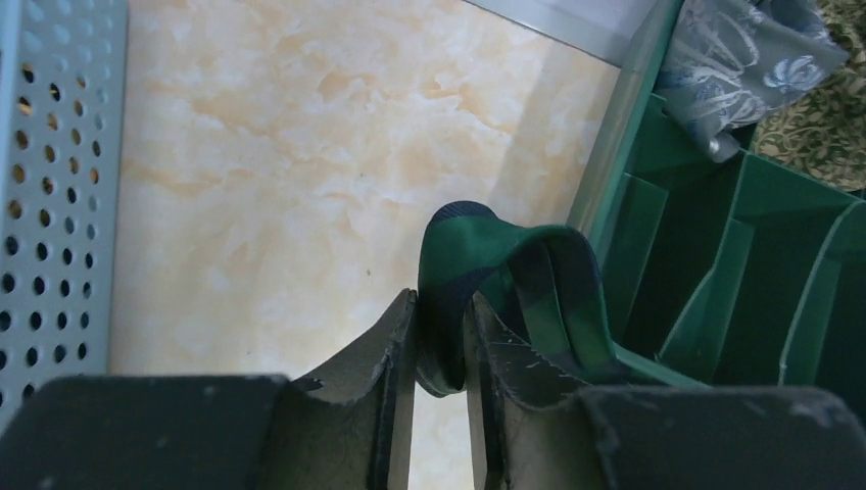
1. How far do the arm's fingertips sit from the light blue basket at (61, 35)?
21.9 centimetres
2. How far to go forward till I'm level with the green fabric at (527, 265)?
1.3 centimetres
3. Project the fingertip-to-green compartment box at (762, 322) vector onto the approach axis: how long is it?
4.1 centimetres
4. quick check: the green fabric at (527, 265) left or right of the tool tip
right
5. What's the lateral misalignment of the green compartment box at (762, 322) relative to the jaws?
17.6 centimetres right
